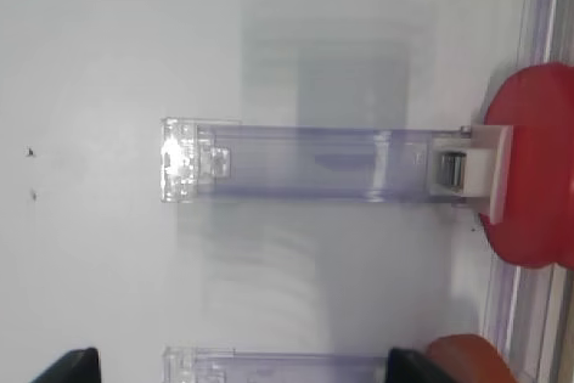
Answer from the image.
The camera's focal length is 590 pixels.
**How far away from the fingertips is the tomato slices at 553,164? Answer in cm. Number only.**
15.4

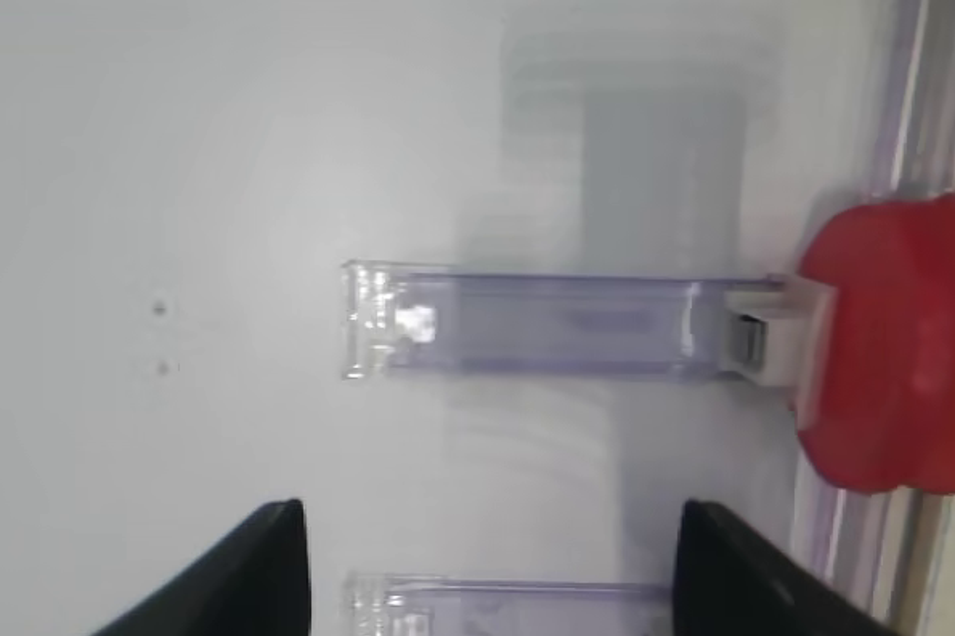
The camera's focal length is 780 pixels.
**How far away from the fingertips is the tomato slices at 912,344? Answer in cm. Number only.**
12.1

